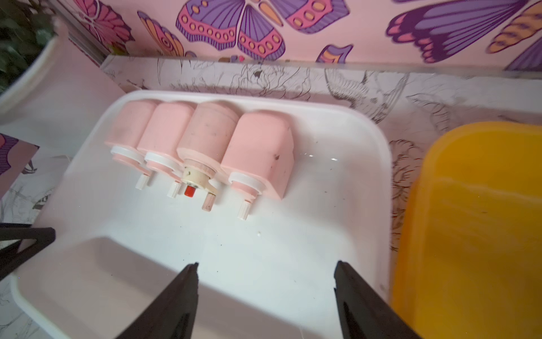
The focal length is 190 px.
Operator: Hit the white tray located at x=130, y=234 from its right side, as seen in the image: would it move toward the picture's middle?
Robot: no
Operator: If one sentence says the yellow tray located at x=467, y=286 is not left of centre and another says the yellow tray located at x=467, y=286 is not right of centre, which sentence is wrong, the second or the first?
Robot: the second
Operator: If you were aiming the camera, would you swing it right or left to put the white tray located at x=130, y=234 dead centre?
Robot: left
